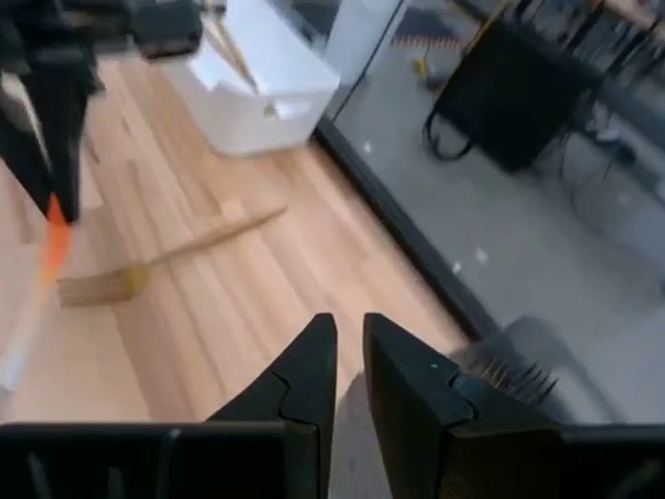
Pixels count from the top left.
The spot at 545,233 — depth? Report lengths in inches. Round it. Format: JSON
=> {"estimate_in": 85}
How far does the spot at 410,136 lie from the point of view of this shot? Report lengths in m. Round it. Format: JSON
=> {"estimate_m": 2.29}
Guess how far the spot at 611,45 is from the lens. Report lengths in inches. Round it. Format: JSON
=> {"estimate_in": 90}
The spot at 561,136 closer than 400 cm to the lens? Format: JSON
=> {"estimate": true}
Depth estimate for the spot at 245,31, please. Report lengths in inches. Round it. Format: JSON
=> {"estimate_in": 22}
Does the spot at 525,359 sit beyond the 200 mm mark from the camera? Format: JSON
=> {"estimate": true}
